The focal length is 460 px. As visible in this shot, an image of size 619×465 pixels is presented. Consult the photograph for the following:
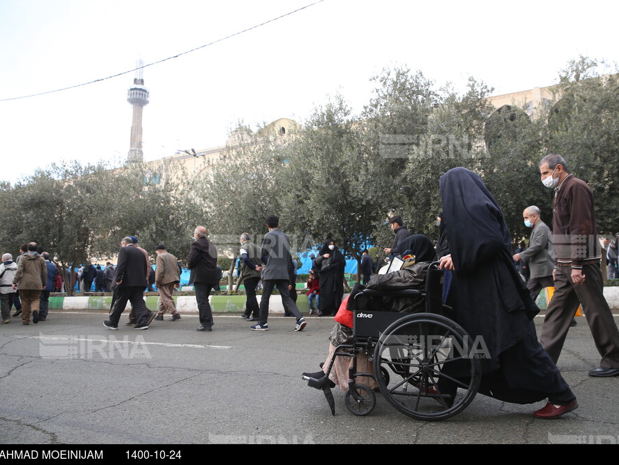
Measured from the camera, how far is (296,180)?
44.4 feet

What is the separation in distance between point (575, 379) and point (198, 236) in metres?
6.97

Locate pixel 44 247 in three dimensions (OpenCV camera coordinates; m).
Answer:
(-10.64, 0.60, 18.69)

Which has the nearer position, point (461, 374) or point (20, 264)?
point (461, 374)

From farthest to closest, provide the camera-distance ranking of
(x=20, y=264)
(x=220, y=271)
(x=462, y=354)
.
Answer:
(x=20, y=264) → (x=220, y=271) → (x=462, y=354)

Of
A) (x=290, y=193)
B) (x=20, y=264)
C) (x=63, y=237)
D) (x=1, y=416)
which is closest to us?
(x=1, y=416)

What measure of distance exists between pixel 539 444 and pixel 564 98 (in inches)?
525

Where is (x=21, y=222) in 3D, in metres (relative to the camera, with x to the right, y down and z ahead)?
(-11.54, -0.40, 18.67)

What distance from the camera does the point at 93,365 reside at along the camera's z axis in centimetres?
568

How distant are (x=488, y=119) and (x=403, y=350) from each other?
38.5ft

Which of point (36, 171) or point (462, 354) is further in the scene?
point (36, 171)

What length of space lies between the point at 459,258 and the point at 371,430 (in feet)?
4.33

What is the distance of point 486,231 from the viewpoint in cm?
313

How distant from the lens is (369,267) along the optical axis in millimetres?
15833

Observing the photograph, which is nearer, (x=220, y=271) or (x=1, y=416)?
(x=1, y=416)

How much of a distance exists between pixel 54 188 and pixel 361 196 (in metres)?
13.9

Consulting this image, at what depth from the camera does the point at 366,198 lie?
468 inches

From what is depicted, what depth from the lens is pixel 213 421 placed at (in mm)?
3400

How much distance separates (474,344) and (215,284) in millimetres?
6612

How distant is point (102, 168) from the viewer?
20.8 m

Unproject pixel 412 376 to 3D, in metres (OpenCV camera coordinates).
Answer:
(0.73, 1.03, 3.28)

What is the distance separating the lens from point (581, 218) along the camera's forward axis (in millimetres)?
4184

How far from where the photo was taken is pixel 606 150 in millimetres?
11519
